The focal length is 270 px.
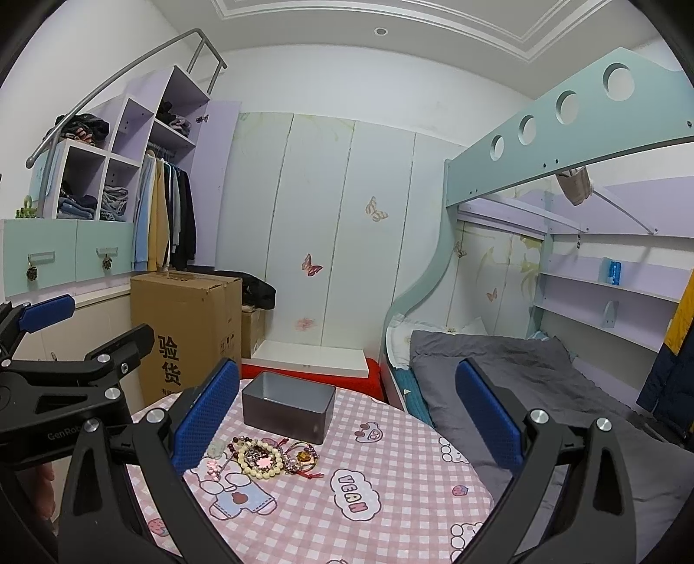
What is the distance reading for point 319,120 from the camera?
4.846 ft

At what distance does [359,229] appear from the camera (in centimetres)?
157.7

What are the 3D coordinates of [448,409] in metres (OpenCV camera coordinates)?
(0.374, 0.463, 0.857)

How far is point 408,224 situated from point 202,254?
1.280 meters

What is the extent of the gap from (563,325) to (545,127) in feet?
4.567

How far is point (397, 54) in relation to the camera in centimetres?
142.1

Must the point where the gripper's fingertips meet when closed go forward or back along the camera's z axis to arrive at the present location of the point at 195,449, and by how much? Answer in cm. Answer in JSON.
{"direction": "back", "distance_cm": 6.5}

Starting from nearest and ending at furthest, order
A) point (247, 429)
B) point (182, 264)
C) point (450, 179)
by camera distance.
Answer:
point (247, 429), point (182, 264), point (450, 179)

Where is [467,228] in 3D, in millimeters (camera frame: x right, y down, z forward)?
(780, -351, 1585)

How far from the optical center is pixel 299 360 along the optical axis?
1.402 meters

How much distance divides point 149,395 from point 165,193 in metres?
1.013

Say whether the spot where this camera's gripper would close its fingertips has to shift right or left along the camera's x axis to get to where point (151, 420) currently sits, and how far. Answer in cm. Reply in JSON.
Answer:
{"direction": "left", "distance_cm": 6.1}

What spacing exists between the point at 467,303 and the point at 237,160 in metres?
1.761

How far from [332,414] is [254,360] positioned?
0.997 metres

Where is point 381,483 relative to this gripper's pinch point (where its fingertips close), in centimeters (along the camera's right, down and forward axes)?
(4.8, 24.6, 17.0)

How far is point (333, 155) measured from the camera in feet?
4.958

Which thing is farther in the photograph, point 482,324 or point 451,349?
point 482,324

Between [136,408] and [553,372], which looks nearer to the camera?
[136,408]

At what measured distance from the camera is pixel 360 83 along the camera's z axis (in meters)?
1.450

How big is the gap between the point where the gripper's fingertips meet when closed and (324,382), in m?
1.294

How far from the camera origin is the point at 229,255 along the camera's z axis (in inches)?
61.48

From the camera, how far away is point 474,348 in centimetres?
131.7

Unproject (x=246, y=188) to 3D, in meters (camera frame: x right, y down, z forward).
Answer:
(-0.615, -0.581, 1.513)

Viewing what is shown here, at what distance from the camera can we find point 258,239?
61.42 inches

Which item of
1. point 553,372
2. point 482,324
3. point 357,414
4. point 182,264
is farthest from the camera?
point 482,324

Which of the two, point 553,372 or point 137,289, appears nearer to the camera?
point 137,289

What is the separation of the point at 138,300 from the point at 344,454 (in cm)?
101.9
